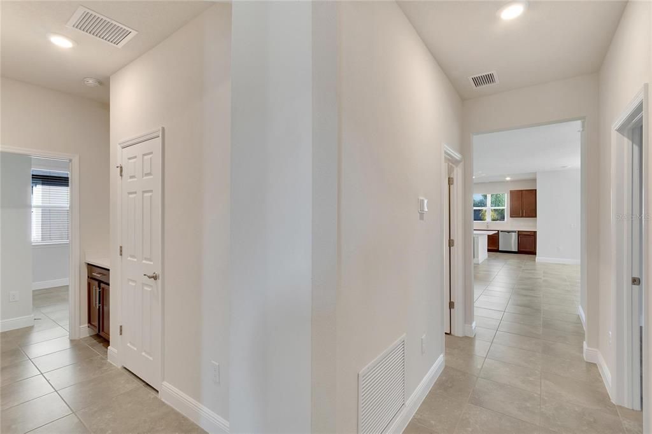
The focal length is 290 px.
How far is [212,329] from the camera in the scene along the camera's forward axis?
1894 millimetres

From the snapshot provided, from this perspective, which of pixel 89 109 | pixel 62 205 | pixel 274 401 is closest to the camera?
pixel 274 401

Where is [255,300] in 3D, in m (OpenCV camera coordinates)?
(-0.31, 0.37, 1.26)

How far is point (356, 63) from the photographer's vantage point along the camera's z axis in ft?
4.65

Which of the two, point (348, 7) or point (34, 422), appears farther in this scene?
point (34, 422)

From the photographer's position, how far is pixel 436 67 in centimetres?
259

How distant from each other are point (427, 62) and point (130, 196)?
2.85 metres

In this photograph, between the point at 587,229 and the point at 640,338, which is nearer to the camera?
the point at 640,338

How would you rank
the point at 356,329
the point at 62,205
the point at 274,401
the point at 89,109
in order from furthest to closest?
the point at 62,205, the point at 89,109, the point at 356,329, the point at 274,401

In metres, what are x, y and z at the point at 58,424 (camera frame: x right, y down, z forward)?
(-1.85, 1.44, 1.98)

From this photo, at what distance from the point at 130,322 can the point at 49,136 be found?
241 cm

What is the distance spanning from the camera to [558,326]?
12.1ft

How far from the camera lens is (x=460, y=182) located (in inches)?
132

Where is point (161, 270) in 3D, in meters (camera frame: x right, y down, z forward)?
(-1.29, 0.42, 2.24)

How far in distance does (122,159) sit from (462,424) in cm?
353

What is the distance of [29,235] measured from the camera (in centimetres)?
399

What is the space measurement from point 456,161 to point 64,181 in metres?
7.47

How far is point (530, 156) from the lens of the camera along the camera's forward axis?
6.44 meters

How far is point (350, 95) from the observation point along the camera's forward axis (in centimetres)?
137

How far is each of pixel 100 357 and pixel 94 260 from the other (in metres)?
1.07

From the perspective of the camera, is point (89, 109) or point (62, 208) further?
point (62, 208)

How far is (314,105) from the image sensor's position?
1127 millimetres

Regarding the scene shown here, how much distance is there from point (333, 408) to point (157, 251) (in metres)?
1.83
